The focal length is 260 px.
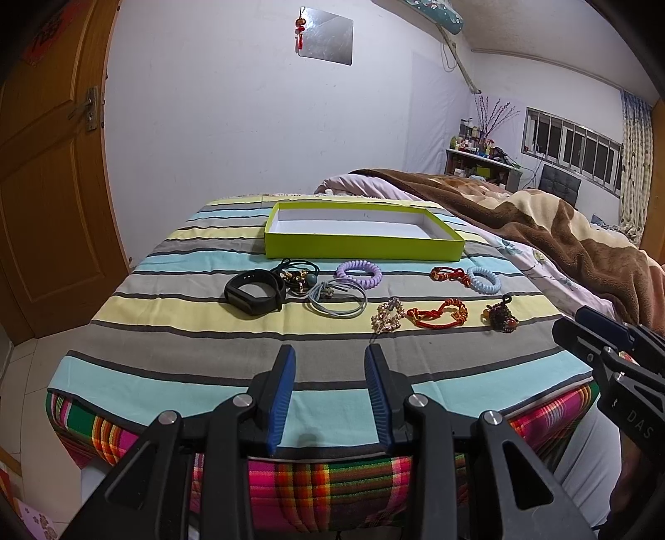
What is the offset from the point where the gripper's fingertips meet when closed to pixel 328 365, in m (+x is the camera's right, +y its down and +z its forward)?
(0.000, 0.024, 0.052)

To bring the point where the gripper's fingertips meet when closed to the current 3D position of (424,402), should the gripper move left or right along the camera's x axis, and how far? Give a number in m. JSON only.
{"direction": "right", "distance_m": 0.032}

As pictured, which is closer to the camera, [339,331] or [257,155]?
[339,331]

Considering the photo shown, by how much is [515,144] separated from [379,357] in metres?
2.929

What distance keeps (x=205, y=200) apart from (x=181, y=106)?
0.551 metres

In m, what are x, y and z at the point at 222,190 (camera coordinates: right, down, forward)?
(-0.580, -0.521, 1.242)

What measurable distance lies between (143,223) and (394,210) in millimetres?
1278

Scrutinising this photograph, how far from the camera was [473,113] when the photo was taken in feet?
6.493

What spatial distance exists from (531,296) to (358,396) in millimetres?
288

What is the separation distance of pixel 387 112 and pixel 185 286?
6.275 ft

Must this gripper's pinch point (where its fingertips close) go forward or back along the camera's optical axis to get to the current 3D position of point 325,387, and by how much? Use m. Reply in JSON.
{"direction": "forward", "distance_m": 0.036}

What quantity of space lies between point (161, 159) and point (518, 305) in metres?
1.441

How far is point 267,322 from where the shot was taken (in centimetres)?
22.1

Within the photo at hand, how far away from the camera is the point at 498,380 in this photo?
6.56 inches

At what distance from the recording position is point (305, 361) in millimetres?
185

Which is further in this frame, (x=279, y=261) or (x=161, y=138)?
(x=161, y=138)

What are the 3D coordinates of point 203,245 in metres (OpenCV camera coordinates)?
(-0.181, -0.058, 0.337)

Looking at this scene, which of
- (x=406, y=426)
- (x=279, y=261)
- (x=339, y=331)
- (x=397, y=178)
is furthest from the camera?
(x=397, y=178)

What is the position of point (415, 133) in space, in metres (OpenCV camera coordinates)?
(0.729, -1.282, 1.793)

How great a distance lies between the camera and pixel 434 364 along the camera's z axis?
0.185 m

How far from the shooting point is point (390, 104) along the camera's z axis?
1.515 meters

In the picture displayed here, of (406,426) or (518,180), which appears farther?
(518,180)

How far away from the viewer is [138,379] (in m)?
0.148

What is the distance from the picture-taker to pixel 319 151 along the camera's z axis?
57.01 inches

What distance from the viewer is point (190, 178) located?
1108mm

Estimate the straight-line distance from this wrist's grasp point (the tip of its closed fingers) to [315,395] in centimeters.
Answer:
4.9

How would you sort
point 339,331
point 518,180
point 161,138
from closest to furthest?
point 339,331
point 161,138
point 518,180
